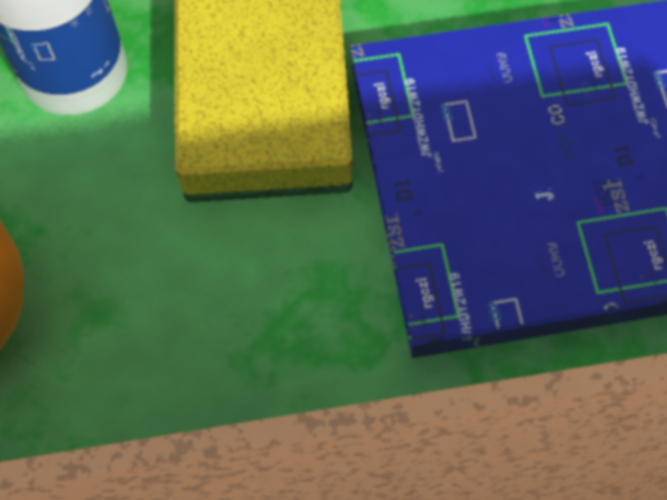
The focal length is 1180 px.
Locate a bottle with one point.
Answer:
[48,12]

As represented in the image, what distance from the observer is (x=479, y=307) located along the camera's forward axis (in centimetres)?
45.9

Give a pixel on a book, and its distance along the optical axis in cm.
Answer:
(621, 167), 48.5 cm

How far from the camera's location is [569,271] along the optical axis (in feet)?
1.526

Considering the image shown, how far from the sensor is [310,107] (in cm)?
49.0

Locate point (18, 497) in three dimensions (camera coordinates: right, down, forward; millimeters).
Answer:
(-74, 59, 282)

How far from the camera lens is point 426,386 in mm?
461

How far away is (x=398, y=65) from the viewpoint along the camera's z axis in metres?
0.512

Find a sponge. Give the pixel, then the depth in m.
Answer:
(259, 77), 0.497 m

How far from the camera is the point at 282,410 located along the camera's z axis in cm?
45.9

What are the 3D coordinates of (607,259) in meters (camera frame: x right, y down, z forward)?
(0.109, 0.004, 0.467)

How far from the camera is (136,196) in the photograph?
1.654 feet

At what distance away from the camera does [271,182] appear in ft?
1.606
